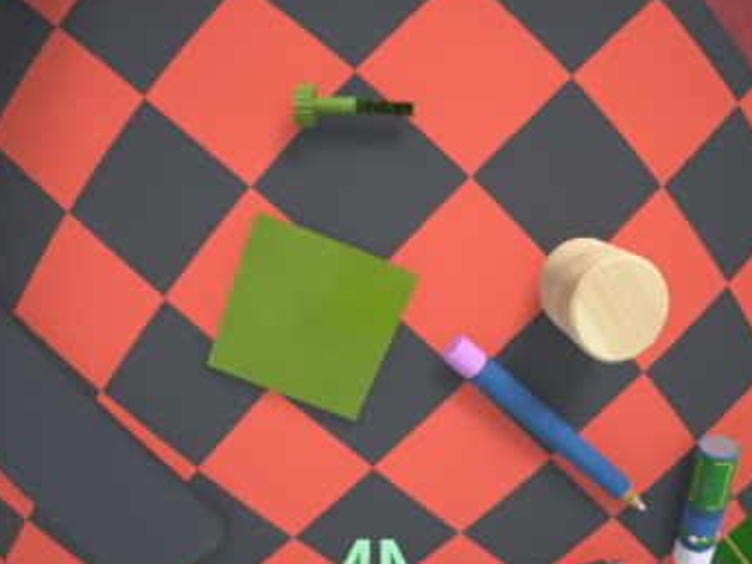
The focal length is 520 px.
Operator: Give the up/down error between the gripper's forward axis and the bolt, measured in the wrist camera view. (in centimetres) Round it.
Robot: 9 cm up
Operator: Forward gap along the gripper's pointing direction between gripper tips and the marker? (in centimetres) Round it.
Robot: 8 cm
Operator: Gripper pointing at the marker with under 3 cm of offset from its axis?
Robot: no
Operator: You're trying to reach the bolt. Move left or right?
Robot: left
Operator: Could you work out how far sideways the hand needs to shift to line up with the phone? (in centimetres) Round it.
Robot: 14 cm left
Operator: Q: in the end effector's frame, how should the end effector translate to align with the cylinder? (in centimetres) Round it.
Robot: 7 cm right and 4 cm up
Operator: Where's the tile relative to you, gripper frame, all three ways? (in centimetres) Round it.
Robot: 2 cm left, 2 cm up and 9 cm forward
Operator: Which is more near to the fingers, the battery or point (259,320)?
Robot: point (259,320)
